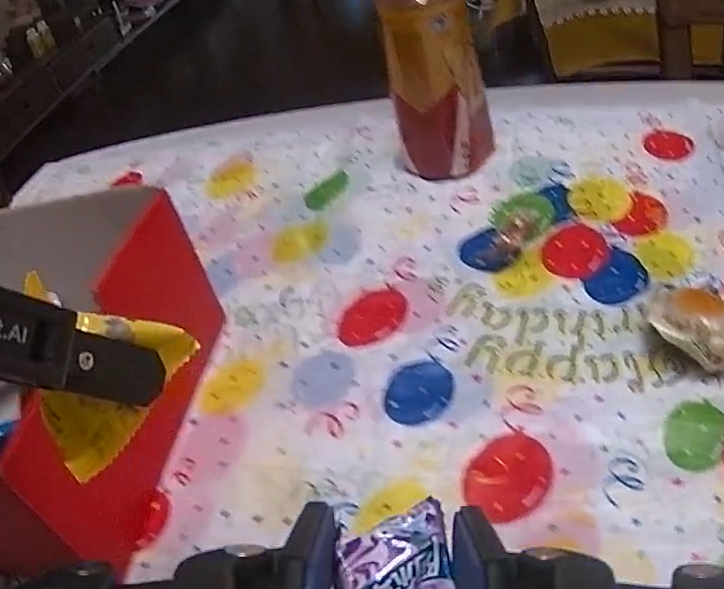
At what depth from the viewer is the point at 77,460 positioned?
0.216m

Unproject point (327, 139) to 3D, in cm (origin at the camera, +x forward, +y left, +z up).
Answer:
(64.0, 3.1, 13.8)

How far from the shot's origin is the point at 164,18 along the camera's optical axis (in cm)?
397.2

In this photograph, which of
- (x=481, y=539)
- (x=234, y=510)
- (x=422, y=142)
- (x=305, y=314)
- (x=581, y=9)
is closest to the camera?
(x=481, y=539)

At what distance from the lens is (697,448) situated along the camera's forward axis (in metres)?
0.316

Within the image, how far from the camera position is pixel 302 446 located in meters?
0.379

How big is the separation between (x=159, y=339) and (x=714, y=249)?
0.344 metres

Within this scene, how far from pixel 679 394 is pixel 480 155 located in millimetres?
263

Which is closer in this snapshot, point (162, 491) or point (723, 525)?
point (723, 525)

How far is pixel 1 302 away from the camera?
0.144 metres

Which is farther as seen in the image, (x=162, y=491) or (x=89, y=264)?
(x=89, y=264)

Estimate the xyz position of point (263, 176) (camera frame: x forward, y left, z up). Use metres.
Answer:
(0.613, 0.085, 0.101)

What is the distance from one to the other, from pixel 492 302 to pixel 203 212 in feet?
0.908

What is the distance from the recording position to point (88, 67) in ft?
9.955

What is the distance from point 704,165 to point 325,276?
288 millimetres

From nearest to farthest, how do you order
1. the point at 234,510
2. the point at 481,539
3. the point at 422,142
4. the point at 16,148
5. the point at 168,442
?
the point at 481,539, the point at 234,510, the point at 168,442, the point at 422,142, the point at 16,148

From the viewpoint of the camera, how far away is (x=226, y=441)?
0.393 m

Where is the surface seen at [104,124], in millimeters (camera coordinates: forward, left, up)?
(2863, 1080, 725)

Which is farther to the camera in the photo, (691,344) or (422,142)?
(422,142)

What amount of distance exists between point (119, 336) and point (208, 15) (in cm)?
395.3

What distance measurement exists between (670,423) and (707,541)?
0.222 ft

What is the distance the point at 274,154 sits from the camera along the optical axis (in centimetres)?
64.0

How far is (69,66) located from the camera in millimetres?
2918
